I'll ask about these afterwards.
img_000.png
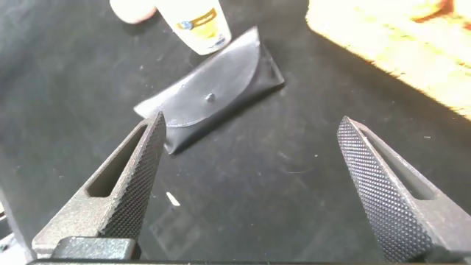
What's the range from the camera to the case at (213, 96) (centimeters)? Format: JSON {"estimate_cm": 26.3}
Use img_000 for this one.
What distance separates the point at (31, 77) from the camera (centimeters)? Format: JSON {"estimate_cm": 39.7}
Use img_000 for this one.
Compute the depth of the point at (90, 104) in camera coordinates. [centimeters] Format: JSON {"estimate_cm": 35.1}
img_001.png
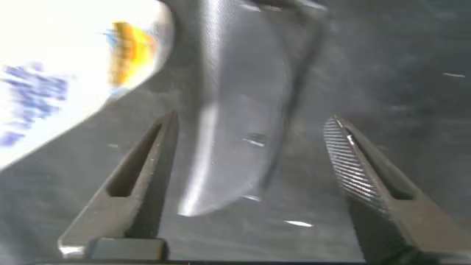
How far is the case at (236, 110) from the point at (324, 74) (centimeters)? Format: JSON {"estimate_cm": 6.5}
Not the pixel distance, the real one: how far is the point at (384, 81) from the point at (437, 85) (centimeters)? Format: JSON {"estimate_cm": 3.2}
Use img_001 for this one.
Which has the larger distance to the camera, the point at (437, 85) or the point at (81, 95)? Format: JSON {"estimate": "point at (437, 85)"}
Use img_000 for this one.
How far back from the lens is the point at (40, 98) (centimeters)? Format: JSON {"estimate_cm": 38.0}
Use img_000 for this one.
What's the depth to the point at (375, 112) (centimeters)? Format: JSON {"estimate_cm": 25.0}
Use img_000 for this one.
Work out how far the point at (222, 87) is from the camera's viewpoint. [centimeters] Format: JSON {"estimate_cm": 26.1}
